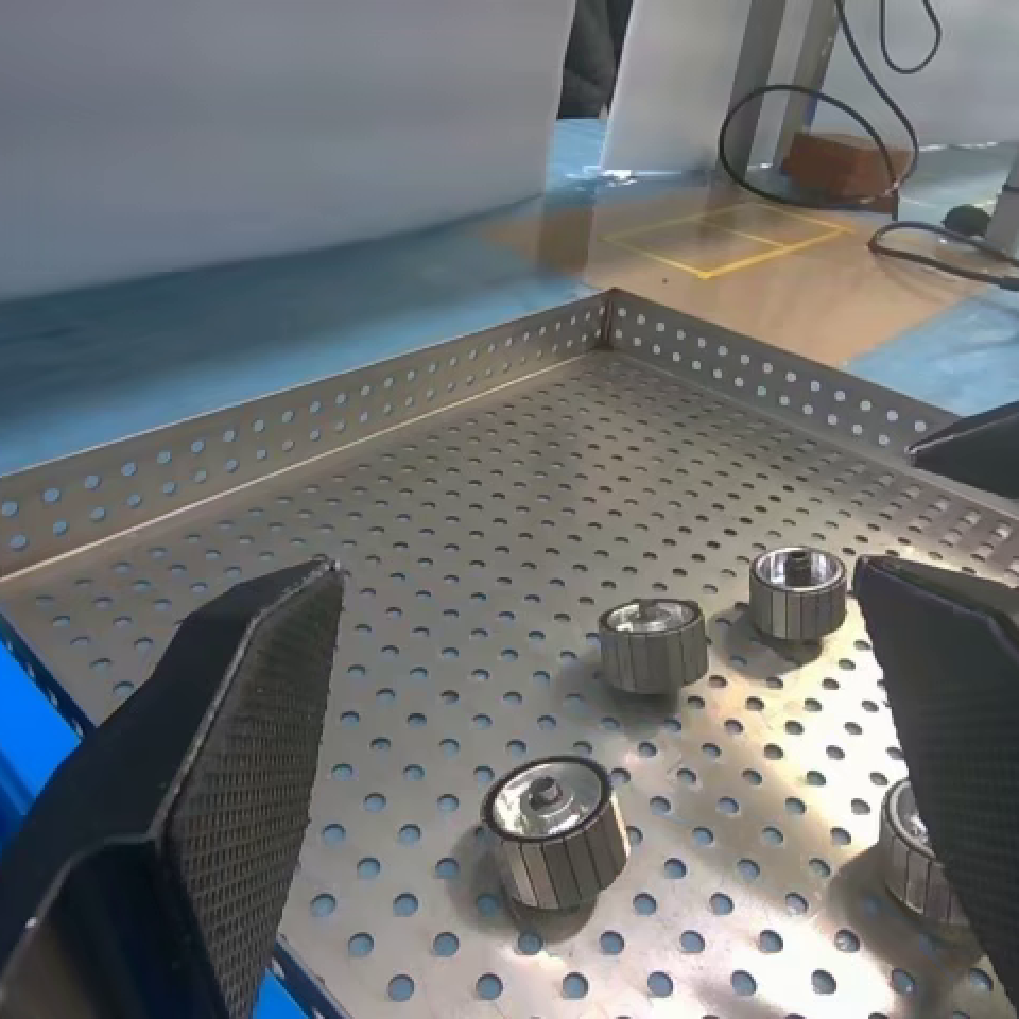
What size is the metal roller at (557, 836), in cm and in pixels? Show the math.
Physical span ≈ 3.7 cm
Edges: (534, 763), (579, 903)
Span in pixels = √((579 − 534)² + (903 − 763)²) = 147 px
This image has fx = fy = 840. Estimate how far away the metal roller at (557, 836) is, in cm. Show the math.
Depth = focal length × physical span / span in pixels = 840 × 3.7 / 147 = 21.1 cm
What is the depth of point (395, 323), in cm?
52.7
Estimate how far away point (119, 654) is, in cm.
28.0
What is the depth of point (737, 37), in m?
0.927
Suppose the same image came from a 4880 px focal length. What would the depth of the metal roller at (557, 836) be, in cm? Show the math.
Depth = focal length × physical span / span in pixels = 4880 × 3.7 / 147 = 122.8 cm
